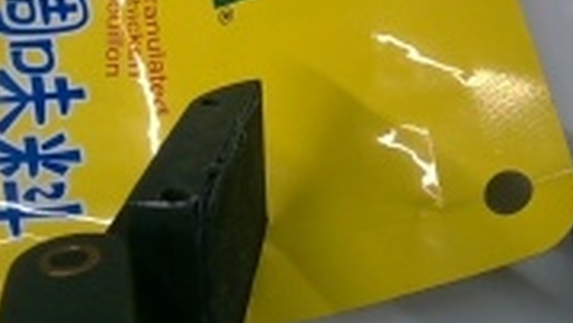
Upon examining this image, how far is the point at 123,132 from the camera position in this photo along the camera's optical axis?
12.8 cm

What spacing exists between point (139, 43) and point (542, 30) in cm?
7.5

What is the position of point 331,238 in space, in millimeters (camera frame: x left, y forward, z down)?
(-7, 105, 11)

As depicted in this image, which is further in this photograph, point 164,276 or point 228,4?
point 228,4

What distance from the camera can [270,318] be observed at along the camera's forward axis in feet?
0.368

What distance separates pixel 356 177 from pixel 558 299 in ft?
0.117

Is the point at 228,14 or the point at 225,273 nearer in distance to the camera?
the point at 225,273

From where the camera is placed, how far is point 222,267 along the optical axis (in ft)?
0.254

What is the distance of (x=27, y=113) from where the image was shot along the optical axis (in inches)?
5.20

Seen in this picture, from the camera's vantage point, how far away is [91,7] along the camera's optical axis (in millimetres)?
140

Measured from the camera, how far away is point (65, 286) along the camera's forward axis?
6.7 centimetres

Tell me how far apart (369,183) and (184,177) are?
4.4 centimetres

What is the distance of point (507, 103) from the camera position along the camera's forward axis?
0.096 metres

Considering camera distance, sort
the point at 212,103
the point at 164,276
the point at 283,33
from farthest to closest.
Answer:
the point at 283,33 > the point at 212,103 > the point at 164,276

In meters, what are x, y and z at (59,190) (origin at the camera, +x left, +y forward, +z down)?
(0.039, 0.126, 0.005)

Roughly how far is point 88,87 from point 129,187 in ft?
0.075

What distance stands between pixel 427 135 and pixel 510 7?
27 mm

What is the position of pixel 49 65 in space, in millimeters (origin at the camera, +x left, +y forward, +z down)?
(44, 136, -19)

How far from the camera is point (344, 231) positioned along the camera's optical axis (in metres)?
0.111

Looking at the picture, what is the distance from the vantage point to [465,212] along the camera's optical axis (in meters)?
0.103

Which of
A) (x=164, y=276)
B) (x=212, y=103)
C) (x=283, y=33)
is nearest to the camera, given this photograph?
(x=164, y=276)

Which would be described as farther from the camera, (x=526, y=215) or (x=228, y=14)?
(x=228, y=14)
